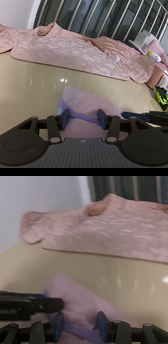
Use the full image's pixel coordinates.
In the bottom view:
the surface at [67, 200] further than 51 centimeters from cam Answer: yes
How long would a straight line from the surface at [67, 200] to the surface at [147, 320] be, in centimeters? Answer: about 84.1 centimeters
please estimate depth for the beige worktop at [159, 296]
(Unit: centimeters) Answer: about 20.0 centimeters
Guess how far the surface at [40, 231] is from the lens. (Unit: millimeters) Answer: about 601 millimeters
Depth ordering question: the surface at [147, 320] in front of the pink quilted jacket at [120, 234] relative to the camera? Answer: yes
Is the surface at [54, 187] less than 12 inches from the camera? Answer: no
